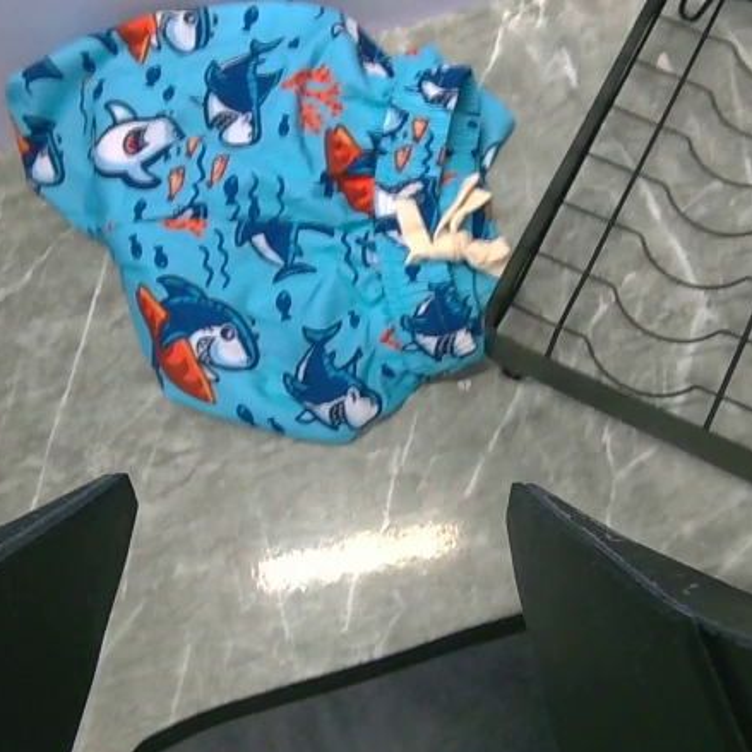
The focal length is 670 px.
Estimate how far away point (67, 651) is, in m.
0.12
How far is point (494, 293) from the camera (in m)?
0.39
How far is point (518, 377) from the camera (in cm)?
40.0
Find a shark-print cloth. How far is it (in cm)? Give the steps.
Position in the image: (238, 146)
Endpoints: (127, 292), (470, 75)
Span in pixels = √((470 - 127)² + (292 - 75)²) = 406 px
True span ≈ 25.2 cm
Distance = focal length · true span / span in pixels = 670 · 25.2 / 406 = 41.6 cm
